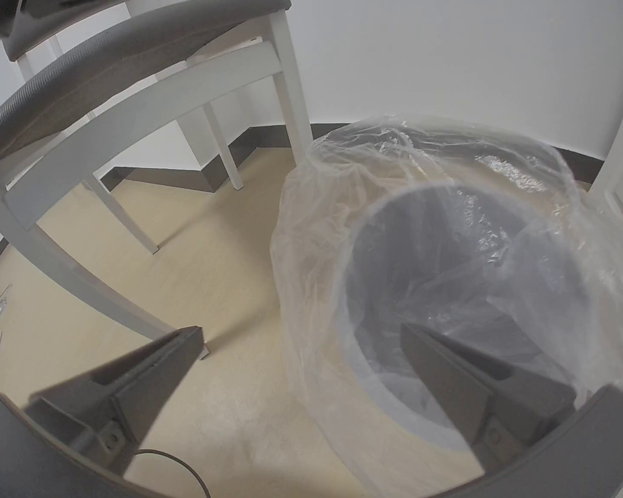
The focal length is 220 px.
How much extra distance from the camera does the surface at 133,195 have compared with the surface at 152,255, in mm? Depth difference is 253mm.
How far is the surface at 236,159 from the surface at 133,195, in mm? I get 555mm.
Measure the surface at 152,255 to the surface at 244,130, straight line. [mm] That's roughly 545mm.
What depth does the camera see the surface at 371,19 at, in mm? The depth is 356mm.
Find the distance between the surface at 371,19 and the surface at 270,271. [mm] Around 652mm.
Where along the depth axis is the surface at 270,271, counting from the camera, in mm? Roughly 471mm from the viewpoint.
Estimate the distance from the camera to the surface at 262,329. [mm] I'd say 398mm.
depth from camera for the surface at 244,130
[mm] Around 736mm.
